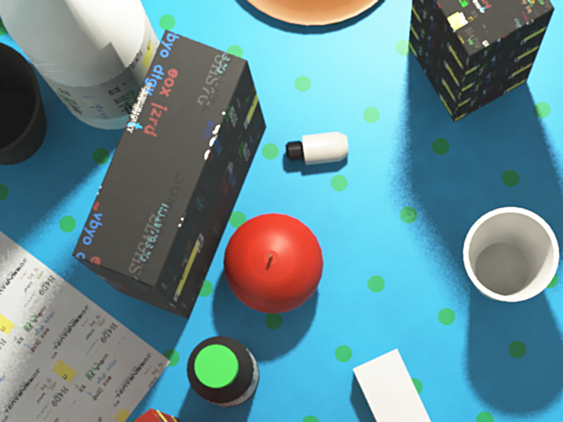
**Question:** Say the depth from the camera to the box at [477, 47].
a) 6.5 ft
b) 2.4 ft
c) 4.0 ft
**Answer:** c

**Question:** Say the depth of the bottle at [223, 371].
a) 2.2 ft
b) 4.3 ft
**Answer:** b

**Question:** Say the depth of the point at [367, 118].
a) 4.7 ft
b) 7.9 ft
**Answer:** a

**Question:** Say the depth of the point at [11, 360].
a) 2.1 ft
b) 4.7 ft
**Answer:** b

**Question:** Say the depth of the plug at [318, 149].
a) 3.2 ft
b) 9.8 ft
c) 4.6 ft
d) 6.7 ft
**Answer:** c

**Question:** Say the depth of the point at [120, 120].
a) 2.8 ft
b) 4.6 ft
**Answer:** b

